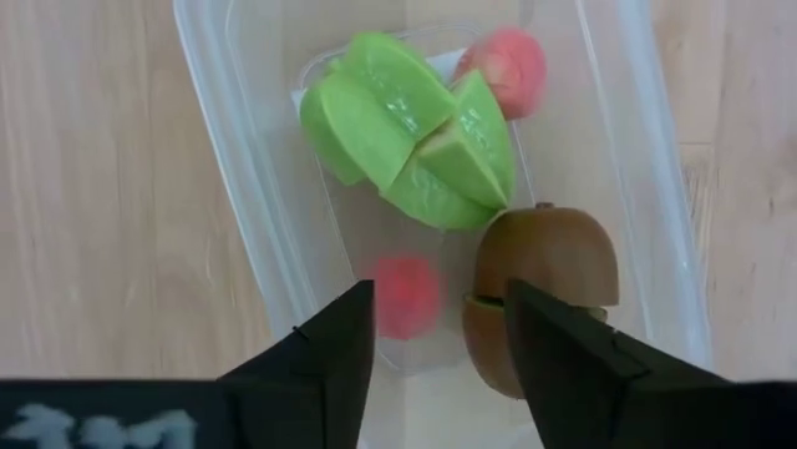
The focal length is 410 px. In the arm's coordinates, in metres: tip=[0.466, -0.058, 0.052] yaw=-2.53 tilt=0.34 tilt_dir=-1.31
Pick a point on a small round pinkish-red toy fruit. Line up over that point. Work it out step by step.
Small round pinkish-red toy fruit: at (504, 55)
Going straight down, the gripper lands at: (409, 268)
Error right in the picture: about 0.025 m
Error up in the picture: about 0.073 m
Picture right, in the arm's axes = (cos(yaw), sin(yaw)) = (cos(-2.53), sin(-2.53)) = (-0.819, -0.574)
Picture up, in the arm's axes = (-sin(yaw), cos(yaw)) = (0.574, -0.819)
Move = error right * picture right + error up * picture up = 0.025 * (-0.819, -0.574) + 0.073 * (0.574, -0.819) = (0.021, -0.074) m
New position = tip + move = (0.466, -0.058) + (0.021, -0.074) = (0.487, -0.132) m
Distance to move = sqrt(0.021^2 + (-0.074)^2) = 0.077 m
Lined up to begin with (within 0.02 m)? 0.077 >= 0.02, so no
